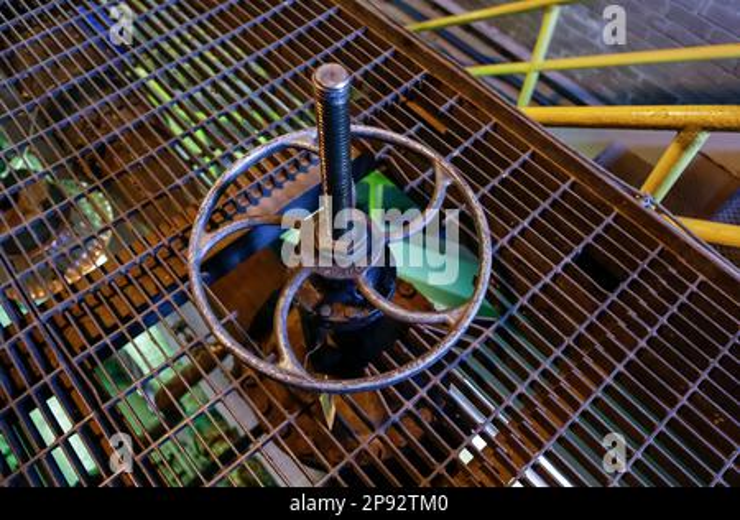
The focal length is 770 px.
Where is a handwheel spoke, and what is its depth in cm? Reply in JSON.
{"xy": [405, 313], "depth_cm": 111.6}
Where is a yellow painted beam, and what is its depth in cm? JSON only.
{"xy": [675, 162], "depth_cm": 151.3}
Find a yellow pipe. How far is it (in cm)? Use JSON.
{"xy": [540, 53], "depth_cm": 204.2}
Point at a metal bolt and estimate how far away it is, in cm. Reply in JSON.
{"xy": [334, 135], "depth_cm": 102.1}
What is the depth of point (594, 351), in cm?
127.5
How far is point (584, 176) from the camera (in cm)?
143.1
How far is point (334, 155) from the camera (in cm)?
105.5
